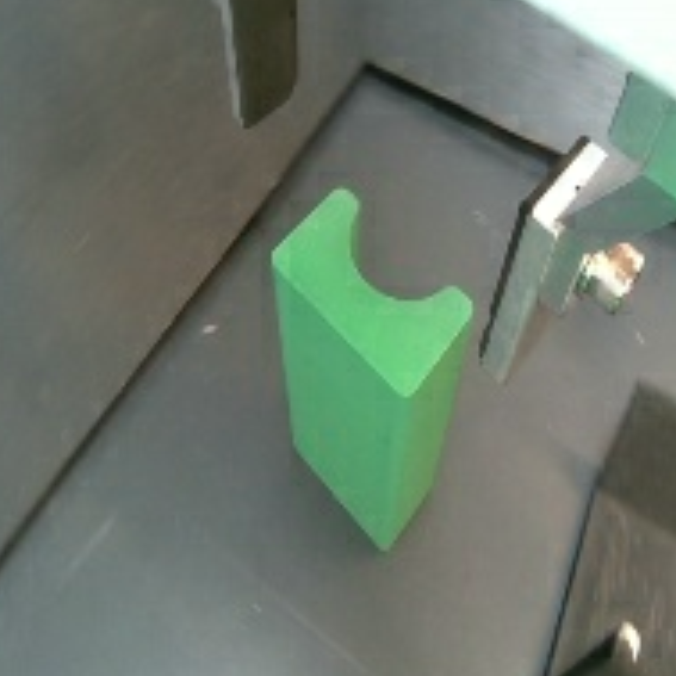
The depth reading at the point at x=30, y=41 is 0.25 m.
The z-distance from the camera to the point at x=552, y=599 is 0.24 m.
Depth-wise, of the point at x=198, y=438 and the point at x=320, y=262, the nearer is the point at x=320, y=262.
